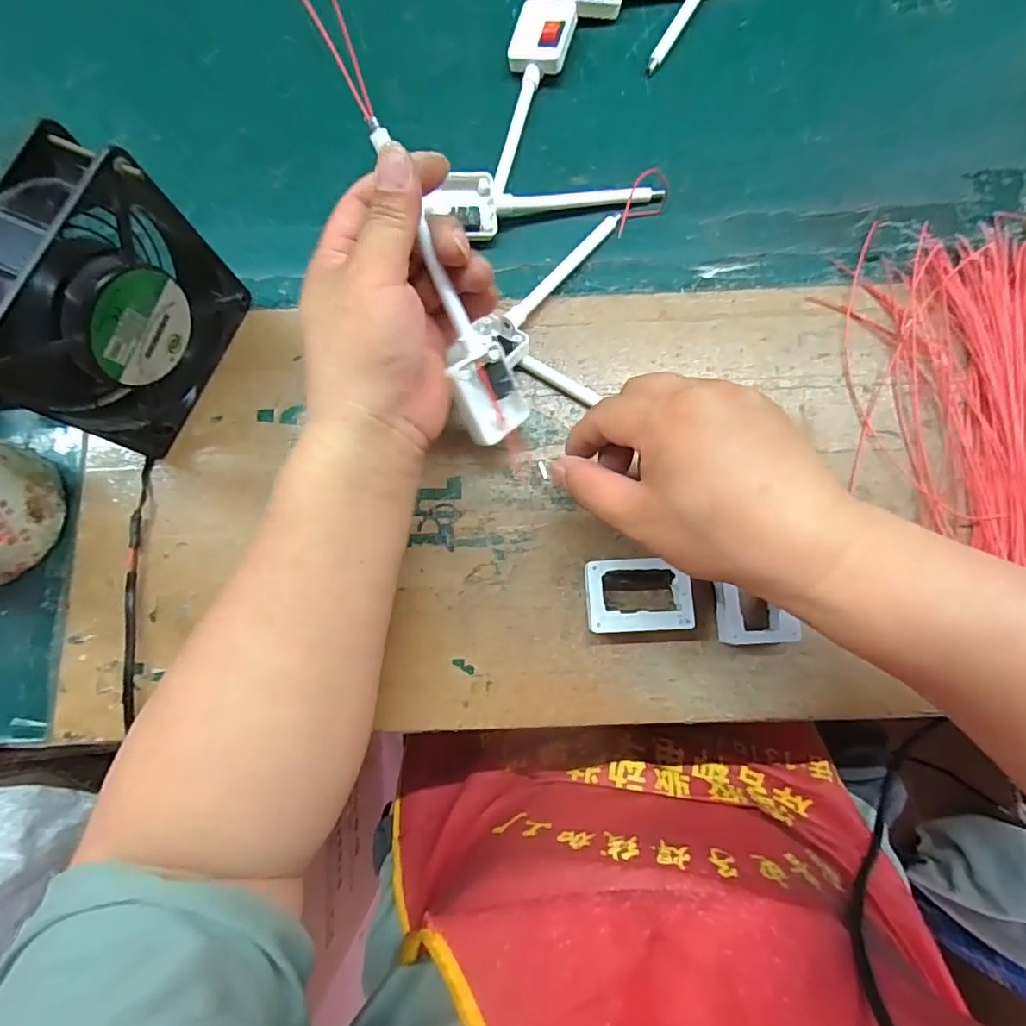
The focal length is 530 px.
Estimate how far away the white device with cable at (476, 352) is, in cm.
27.0
